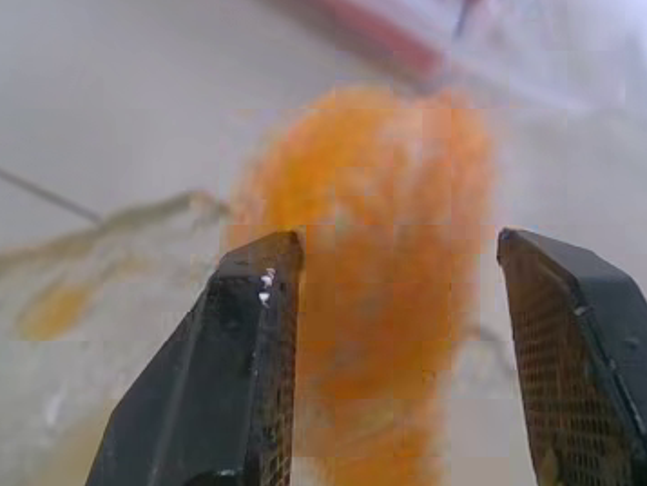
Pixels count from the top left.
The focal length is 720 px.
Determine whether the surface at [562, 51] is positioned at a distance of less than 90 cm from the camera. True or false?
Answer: true
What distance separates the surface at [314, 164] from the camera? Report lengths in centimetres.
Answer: about 10.8 cm
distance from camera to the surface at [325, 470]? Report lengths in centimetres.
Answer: about 11.5 cm
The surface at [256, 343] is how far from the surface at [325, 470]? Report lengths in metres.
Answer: about 0.052 m
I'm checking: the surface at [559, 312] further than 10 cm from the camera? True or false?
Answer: false
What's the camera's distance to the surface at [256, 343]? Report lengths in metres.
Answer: about 0.071 m
